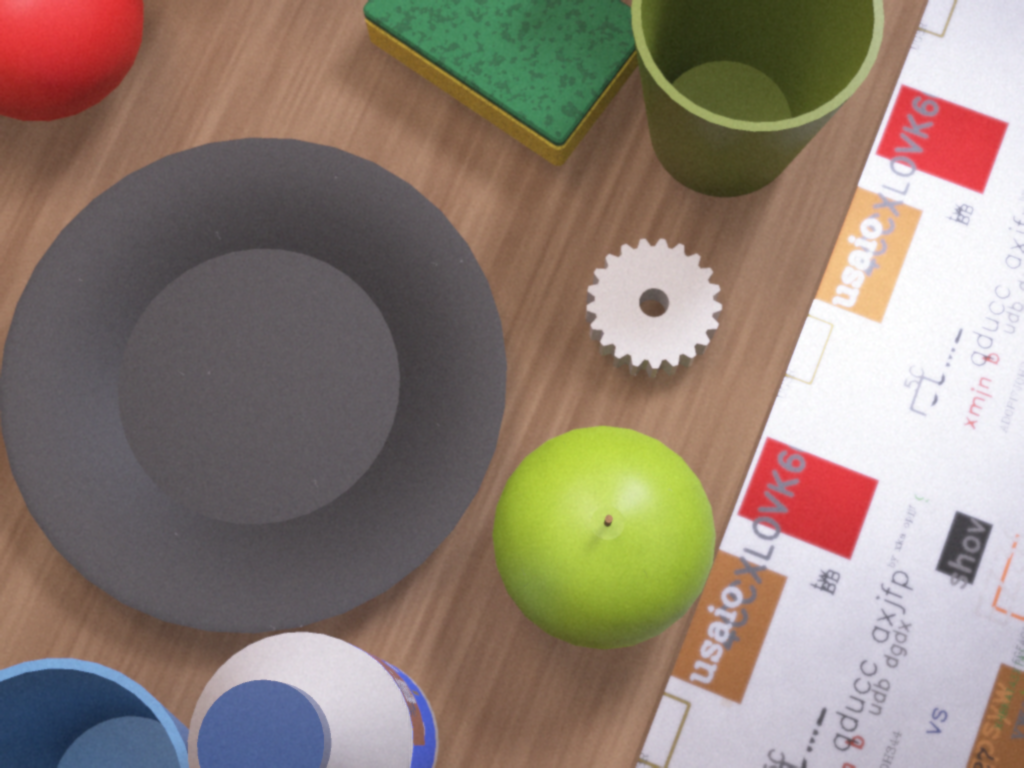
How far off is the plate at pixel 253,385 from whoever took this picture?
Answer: 57.0 cm
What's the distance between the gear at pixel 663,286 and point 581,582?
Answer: 12.6 cm
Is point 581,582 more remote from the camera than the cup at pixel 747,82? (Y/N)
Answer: N
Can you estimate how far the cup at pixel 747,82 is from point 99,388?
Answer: 27.0 cm
